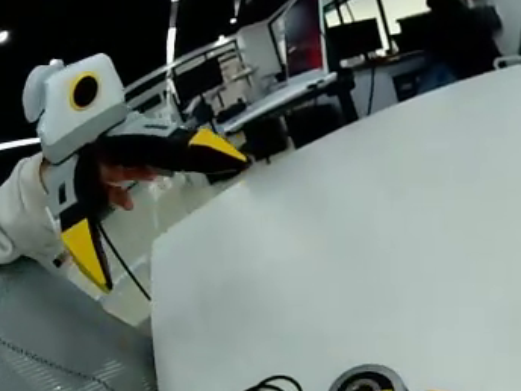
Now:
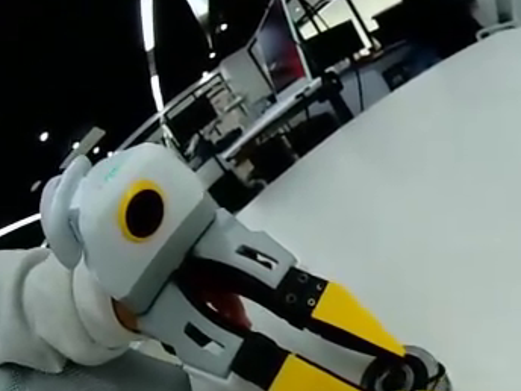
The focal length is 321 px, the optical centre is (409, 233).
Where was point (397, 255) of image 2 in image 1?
[385, 269]
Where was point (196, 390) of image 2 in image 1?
[157, 360]
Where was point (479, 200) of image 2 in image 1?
[474, 232]
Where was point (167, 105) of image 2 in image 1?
[177, 60]
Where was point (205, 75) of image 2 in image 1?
[221, 38]
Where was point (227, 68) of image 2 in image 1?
[244, 37]
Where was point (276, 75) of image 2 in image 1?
[293, 58]
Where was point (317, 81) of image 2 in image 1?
[332, 75]
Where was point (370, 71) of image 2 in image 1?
[381, 74]
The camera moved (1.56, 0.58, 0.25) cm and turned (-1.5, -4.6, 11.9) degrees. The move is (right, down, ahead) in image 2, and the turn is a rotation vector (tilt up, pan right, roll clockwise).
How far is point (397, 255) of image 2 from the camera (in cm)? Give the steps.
Same point in image 1: (385, 269)
Lens distortion: small
With the camera's turn undone = (385, 269) rotated by (1.5, 4.6, -11.9) degrees = (418, 262)
Shift in x = 418 − 397 = 21 px
Pixels from centre = 418 − 409 = 9 px
Depth = (focal length × move right − pixels from centre × move ahead) ÷ shift = (321 × 1.56 − 9 × 0.25) ÷ 21 = (500.76 − 2.25) ÷ 21 = 498.51 ÷ 21 = 23.7 cm
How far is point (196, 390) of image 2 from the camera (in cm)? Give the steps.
Same point in image 1: (157, 360)
Lens distortion: too large to triangulate
Estimated depth ≈ 21.5 cm
